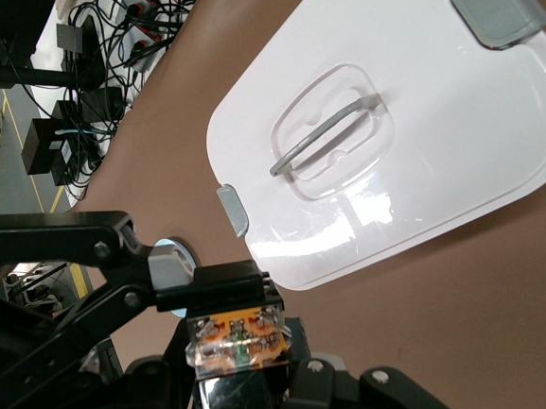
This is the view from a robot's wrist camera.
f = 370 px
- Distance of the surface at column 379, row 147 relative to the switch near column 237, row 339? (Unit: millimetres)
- Approximately 229mm
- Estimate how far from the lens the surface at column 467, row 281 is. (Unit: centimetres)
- Approximately 42.1cm
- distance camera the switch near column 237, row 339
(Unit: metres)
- Approximately 0.123m
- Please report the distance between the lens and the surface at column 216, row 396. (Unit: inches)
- Approximately 4.6in
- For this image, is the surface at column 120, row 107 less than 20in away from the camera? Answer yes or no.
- No
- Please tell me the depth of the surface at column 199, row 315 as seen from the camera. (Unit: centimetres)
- Approximately 12.6cm
